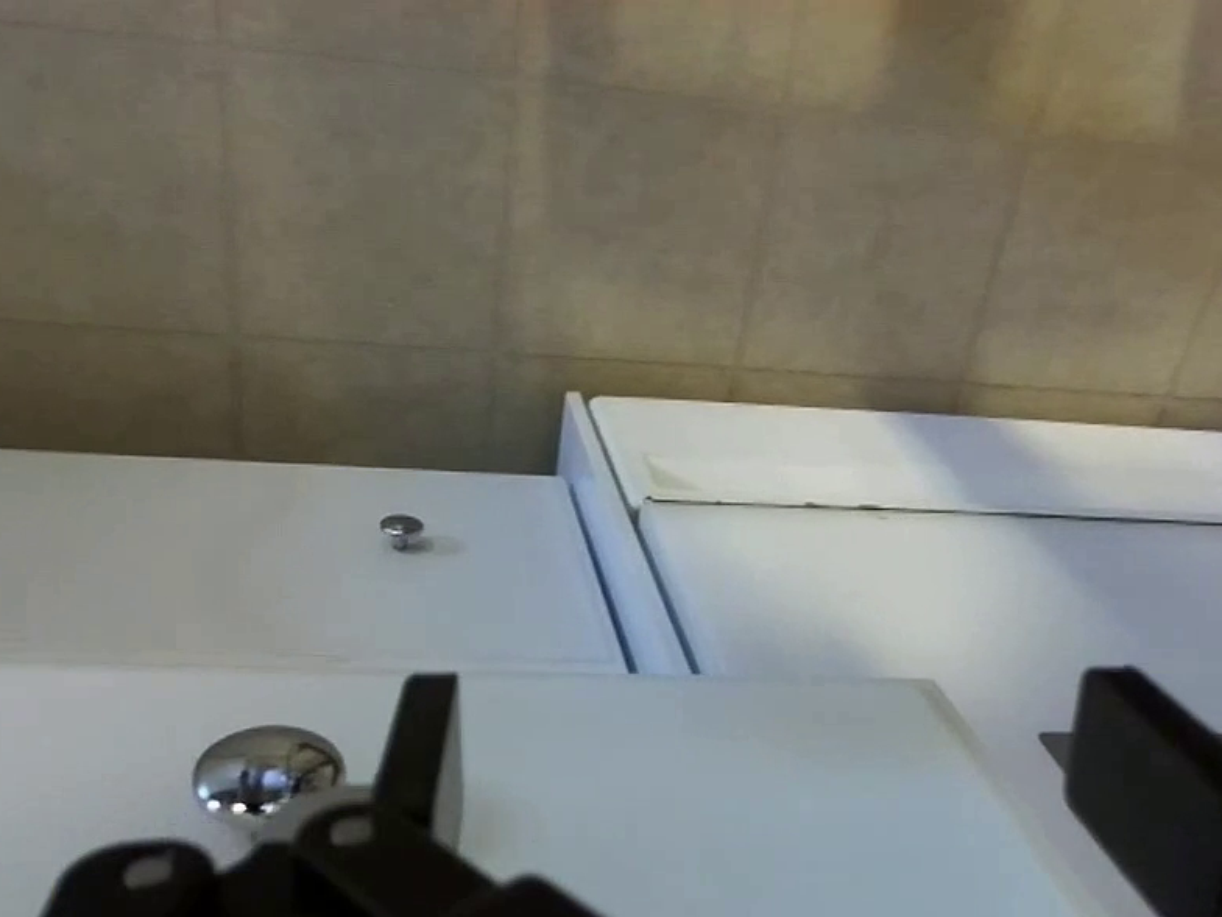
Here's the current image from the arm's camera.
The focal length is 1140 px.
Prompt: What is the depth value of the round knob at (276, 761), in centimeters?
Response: 24 centimeters

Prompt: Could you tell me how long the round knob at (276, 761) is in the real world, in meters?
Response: 0.03 meters

